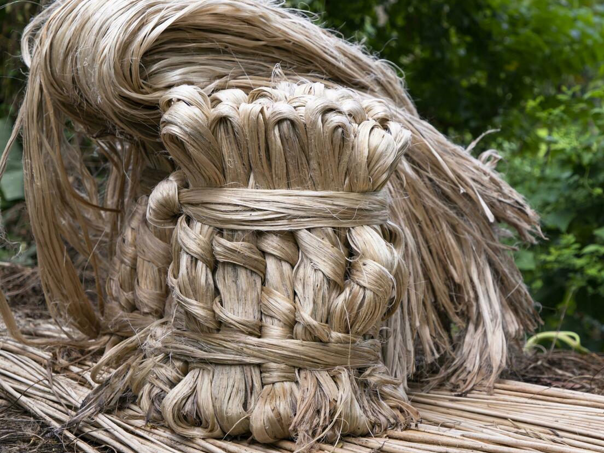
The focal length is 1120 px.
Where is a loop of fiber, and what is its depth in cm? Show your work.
Location: (205, 82)
Edges: (24, 58), (518, 339)
Size in the image = sqrt((518 - 24)^2 + (339 - 58)^2) = 568 px
True size: about 93.1 cm
Distance = focal length * true size / size in the image = 1120 * 93.1 / 568 = 183.6 cm
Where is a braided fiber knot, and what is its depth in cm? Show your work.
Location: (276, 263)
Edges: (273, 440), (279, 83)
Size in the image = sqrt((279 - 273)^2 + (440 - 83)^2) = 357 px
True size: about 51.3 cm
Distance = focal length * true size / size in the image = 1120 * 51.3 / 357 = 160.9 cm
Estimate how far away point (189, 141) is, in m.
1.585
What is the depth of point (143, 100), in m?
1.729
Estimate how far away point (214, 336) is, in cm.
160.0
